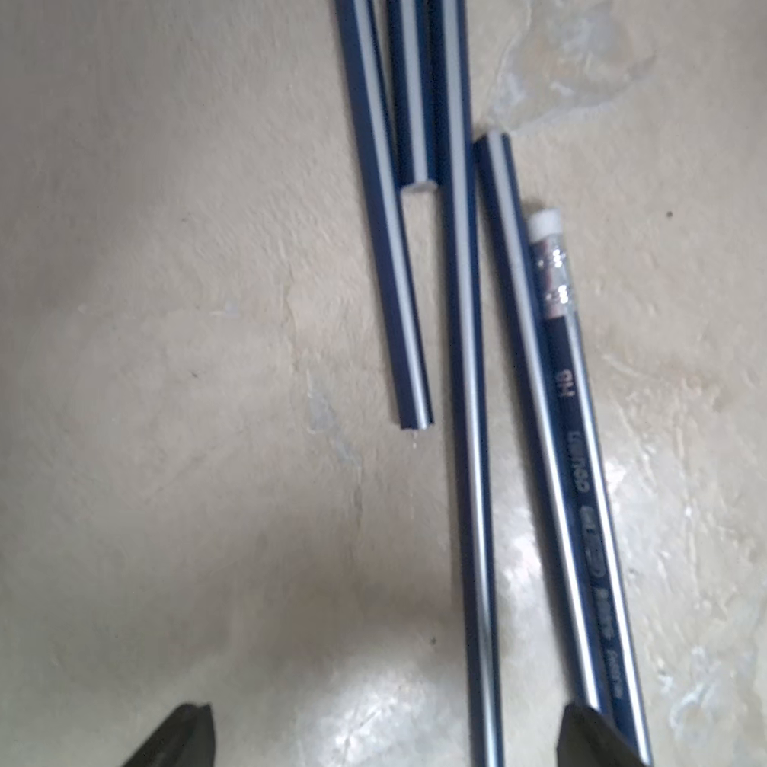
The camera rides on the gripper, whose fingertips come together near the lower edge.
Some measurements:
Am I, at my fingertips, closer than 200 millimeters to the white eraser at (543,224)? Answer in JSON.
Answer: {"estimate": true}
